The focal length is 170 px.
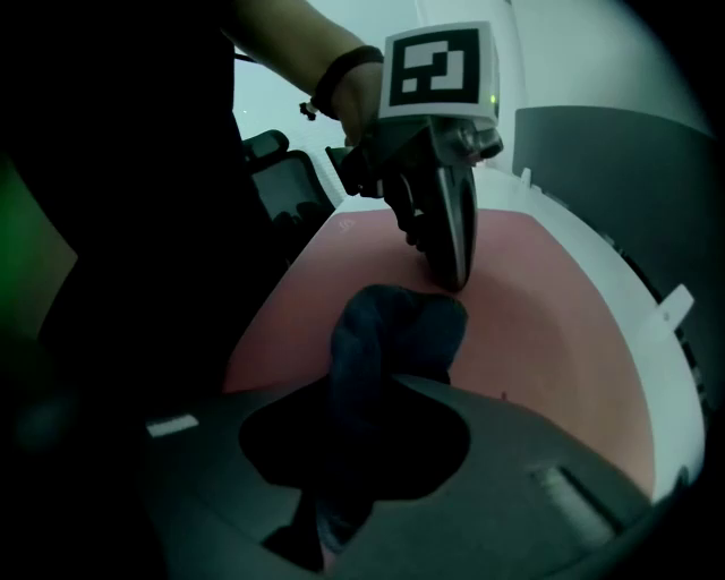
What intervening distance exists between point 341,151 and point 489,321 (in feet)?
0.687

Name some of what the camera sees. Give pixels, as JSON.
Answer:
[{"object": "dark blue cloth", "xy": [390, 340]}]

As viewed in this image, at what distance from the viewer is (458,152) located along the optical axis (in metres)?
0.085

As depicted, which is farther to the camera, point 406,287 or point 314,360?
point 406,287

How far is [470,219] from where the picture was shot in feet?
0.463

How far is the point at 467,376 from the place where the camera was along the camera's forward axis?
0.096m

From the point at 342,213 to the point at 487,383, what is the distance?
36.5cm

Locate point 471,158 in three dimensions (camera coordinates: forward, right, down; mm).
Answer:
(97, 83, -97)

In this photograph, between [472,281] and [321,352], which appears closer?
[321,352]

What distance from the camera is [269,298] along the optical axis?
198 millimetres

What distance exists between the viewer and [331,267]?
0.703ft

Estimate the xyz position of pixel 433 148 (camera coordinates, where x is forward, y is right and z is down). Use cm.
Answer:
(7.6, 4.0, -7.7)

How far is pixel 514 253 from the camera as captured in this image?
6.69 inches

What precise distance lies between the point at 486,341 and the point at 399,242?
158mm

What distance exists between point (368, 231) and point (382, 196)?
11.4 cm

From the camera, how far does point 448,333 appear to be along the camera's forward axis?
0.100 metres

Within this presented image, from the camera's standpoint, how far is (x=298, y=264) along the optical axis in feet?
0.782

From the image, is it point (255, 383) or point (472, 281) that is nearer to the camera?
point (255, 383)
